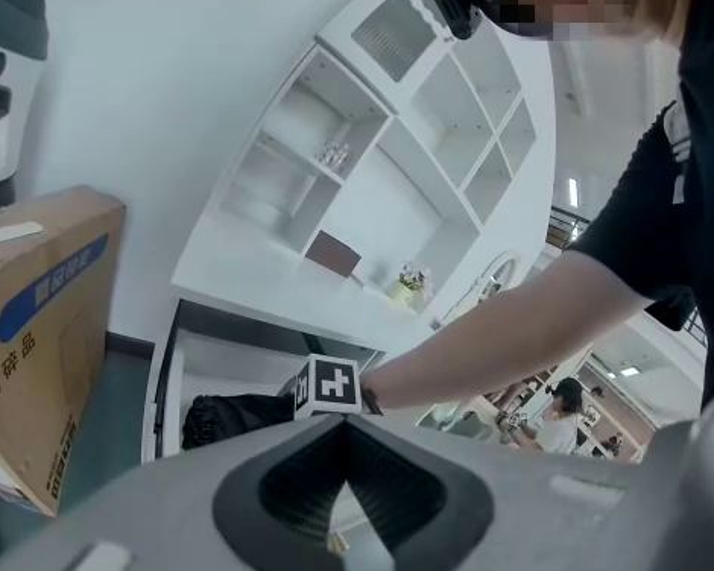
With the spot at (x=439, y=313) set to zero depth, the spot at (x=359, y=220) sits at -68.4 cm.
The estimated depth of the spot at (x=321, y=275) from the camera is 62.6 cm.
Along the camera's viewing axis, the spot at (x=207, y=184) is 58.7 cm out.
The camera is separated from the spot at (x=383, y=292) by 95.9 cm.
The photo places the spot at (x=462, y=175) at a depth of 81.4 cm.
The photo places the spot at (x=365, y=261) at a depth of 103.9 cm.
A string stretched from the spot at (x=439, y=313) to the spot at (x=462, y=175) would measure 103.1 cm.
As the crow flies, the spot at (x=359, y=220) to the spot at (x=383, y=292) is 31.1 cm.
